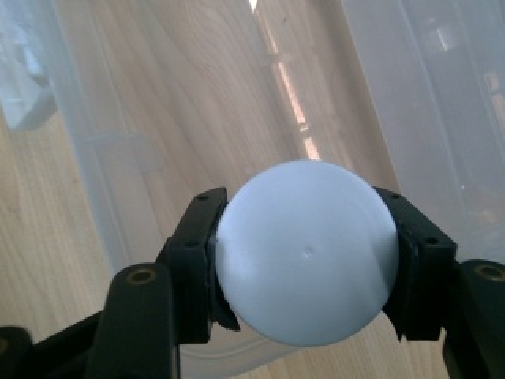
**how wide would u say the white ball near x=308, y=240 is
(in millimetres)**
Just about 42 millimetres.

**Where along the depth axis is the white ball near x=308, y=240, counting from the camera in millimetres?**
I'd estimate 79 millimetres.

